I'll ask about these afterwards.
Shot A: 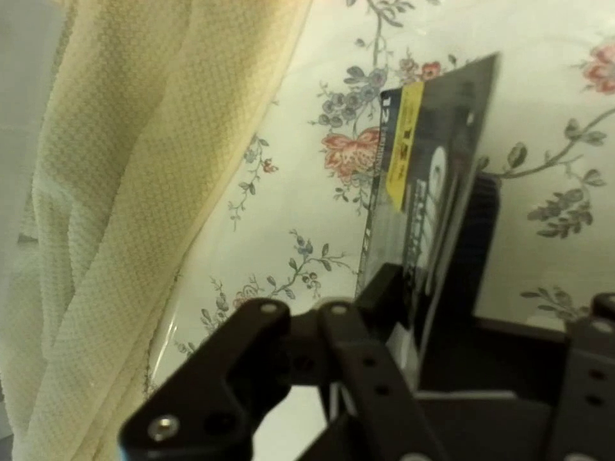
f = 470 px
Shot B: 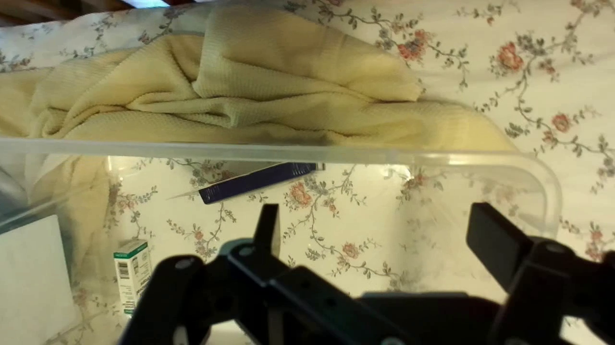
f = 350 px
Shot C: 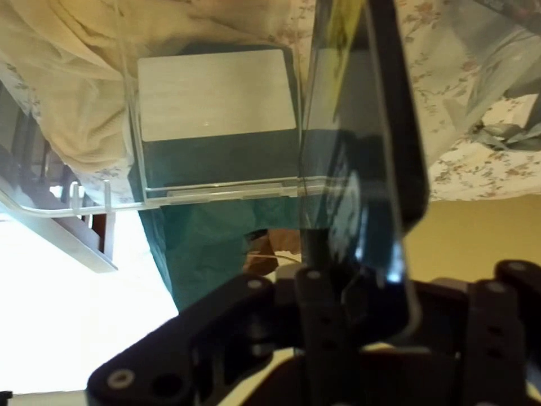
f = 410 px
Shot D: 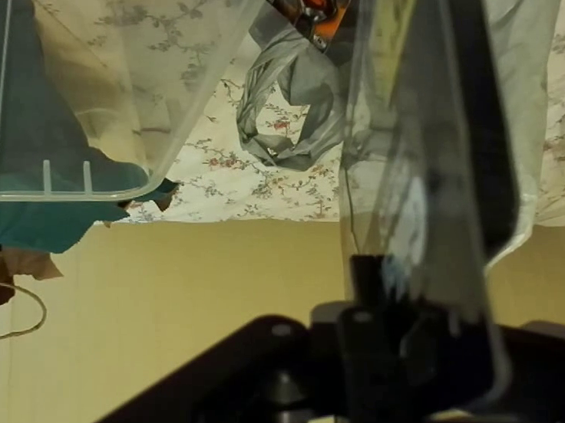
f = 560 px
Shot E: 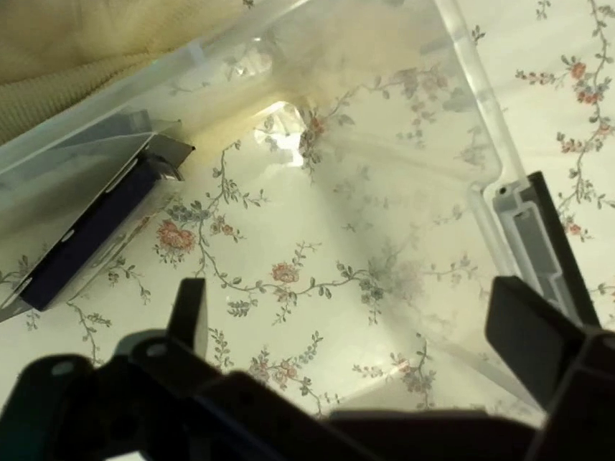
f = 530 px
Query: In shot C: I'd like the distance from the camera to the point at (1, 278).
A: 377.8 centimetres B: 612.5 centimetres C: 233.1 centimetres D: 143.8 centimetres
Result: D: 143.8 centimetres
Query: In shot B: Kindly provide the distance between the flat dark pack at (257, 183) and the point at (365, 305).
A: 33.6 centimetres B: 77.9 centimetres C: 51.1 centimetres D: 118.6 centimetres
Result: A: 33.6 centimetres
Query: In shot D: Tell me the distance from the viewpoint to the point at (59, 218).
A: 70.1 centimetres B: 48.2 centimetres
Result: B: 48.2 centimetres
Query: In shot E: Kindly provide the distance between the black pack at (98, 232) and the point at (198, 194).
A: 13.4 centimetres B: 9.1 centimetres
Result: A: 13.4 centimetres
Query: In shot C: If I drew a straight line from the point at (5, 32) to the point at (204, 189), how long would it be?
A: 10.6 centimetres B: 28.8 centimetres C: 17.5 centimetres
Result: B: 28.8 centimetres
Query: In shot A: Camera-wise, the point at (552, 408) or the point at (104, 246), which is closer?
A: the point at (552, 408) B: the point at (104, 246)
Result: A: the point at (552, 408)
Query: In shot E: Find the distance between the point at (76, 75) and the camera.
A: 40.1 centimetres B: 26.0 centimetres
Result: A: 40.1 centimetres
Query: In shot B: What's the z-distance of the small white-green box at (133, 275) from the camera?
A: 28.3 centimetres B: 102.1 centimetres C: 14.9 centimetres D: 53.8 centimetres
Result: D: 53.8 centimetres
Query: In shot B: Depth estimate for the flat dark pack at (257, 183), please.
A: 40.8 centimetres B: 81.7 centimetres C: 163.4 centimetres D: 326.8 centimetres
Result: A: 40.8 centimetres
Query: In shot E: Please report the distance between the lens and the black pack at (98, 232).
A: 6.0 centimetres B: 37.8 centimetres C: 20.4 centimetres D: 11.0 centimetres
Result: B: 37.8 centimetres
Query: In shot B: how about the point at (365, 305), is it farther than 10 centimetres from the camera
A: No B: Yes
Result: A: No
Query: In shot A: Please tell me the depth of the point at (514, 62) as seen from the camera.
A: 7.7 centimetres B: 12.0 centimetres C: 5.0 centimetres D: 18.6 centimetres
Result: D: 18.6 centimetres
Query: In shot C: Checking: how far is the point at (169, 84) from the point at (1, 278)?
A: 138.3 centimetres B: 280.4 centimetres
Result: A: 138.3 centimetres
